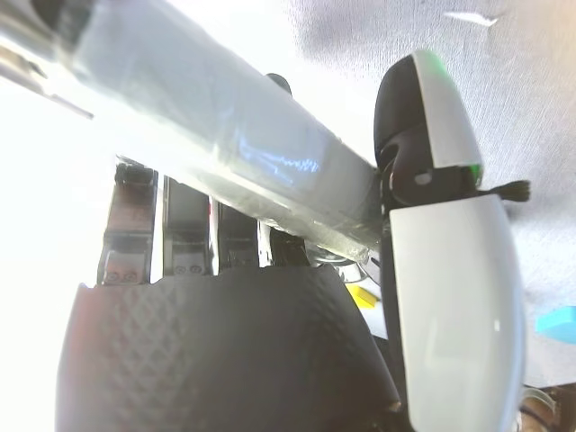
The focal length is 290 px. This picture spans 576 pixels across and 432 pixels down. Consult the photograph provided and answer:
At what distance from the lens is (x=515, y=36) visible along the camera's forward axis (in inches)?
4.18

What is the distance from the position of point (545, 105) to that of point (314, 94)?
0.111m

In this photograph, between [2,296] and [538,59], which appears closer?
[538,59]

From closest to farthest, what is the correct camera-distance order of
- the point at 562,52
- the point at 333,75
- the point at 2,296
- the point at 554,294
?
the point at 562,52, the point at 333,75, the point at 554,294, the point at 2,296

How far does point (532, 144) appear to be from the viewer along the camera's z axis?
0.452ft

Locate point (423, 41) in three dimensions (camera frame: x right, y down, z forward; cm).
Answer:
(5.8, -7.9, 12.1)

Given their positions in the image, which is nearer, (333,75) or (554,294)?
(333,75)

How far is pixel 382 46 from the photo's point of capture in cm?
12.9

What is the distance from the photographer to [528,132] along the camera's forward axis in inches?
5.26

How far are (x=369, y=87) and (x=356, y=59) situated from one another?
1.6 cm

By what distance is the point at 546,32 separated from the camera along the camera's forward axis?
101 mm

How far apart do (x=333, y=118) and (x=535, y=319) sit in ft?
0.967

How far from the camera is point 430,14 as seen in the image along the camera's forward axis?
0.365ft

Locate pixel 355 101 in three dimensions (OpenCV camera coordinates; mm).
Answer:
(36, -68, 157)

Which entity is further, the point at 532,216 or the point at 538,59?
the point at 532,216

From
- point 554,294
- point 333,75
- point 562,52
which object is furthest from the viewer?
point 554,294

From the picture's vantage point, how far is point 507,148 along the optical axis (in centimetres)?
14.4

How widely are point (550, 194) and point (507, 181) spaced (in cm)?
2.4

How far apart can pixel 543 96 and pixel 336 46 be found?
95 mm

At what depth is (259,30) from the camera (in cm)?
14.4

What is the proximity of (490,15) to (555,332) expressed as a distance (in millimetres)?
291

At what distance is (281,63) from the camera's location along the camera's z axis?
0.155m

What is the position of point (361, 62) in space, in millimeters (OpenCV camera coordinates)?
(35, -80, 139)
